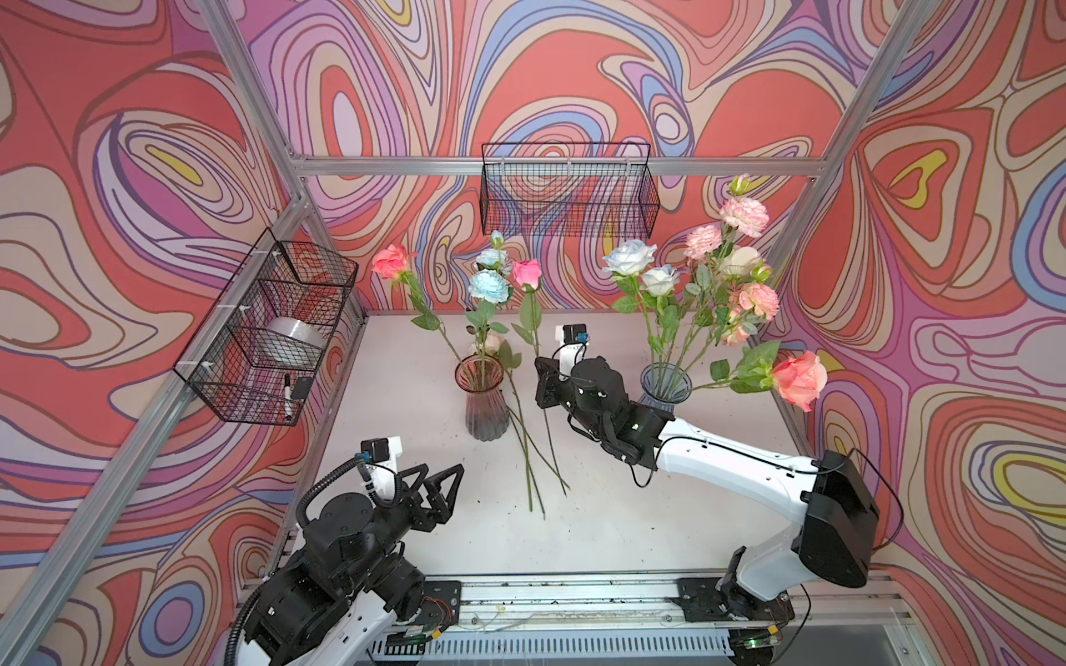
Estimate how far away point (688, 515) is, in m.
0.840
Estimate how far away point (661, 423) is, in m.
0.568
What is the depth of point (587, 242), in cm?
111.5
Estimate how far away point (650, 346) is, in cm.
80.0
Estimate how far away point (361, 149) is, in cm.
90.6
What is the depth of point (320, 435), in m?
1.027
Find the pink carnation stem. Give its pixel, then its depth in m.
(712, 243), 0.699 m
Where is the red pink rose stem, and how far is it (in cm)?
(390, 262), 73.5 cm
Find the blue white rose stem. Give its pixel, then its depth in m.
(657, 283), 0.744 m
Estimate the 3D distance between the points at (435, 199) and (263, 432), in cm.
64.8
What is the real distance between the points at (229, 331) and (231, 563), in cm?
42.7
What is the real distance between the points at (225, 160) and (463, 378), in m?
0.585
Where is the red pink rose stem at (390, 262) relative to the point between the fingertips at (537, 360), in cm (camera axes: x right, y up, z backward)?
-26.5, 17.8, 3.2
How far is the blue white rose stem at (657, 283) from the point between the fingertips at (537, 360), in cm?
26.2
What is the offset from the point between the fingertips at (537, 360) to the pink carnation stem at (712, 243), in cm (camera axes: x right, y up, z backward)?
30.0, 20.2, 6.8
